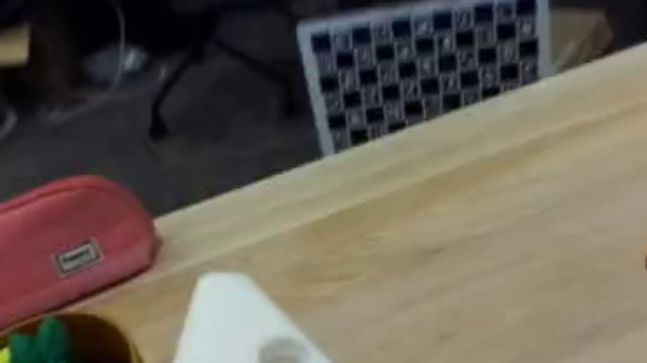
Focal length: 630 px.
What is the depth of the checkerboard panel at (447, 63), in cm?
158.1
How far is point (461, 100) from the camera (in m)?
1.648
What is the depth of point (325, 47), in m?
1.612
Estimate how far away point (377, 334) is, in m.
0.481
